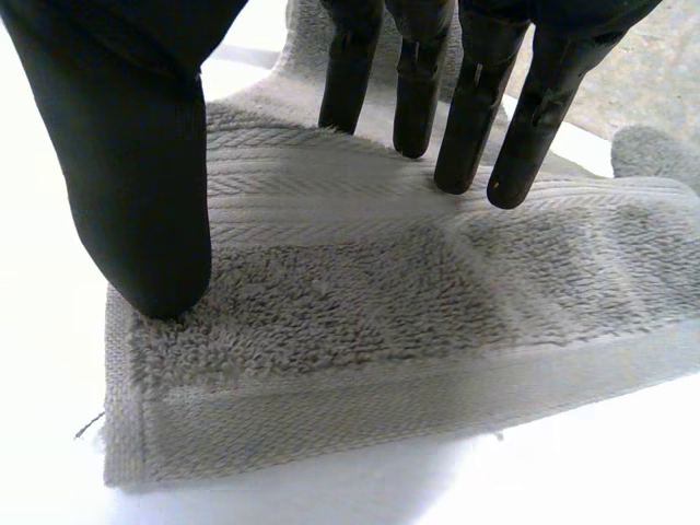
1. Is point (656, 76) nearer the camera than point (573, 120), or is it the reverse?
Point (656, 76).
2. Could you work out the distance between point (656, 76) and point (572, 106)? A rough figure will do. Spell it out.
One hundred seventeen millimetres.
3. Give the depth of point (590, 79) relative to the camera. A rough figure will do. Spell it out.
Six hundred seventy millimetres.
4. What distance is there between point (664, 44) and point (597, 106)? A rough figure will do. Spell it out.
One hundred seven millimetres.
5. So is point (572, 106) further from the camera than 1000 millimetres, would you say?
No.
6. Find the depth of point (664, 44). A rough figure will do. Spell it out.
Five hundred ninety-five millimetres.
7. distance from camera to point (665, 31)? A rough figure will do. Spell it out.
Five hundred ninety-two millimetres.
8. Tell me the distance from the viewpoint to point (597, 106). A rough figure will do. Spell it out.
Six hundred sixty-eight millimetres.
